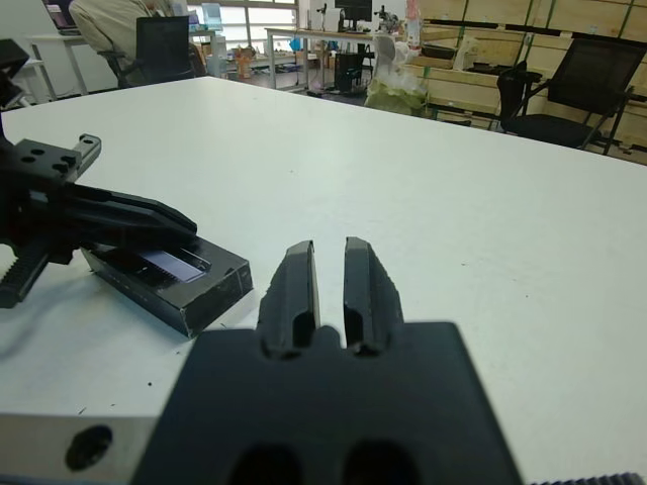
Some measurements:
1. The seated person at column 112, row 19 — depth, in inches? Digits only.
67.2
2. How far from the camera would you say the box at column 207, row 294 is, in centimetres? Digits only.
18.2
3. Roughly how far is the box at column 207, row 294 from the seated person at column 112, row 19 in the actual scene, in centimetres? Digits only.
242.8
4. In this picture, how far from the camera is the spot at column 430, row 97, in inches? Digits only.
94.7
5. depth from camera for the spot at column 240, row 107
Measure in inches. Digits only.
25.6
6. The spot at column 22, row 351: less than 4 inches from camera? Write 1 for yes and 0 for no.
0
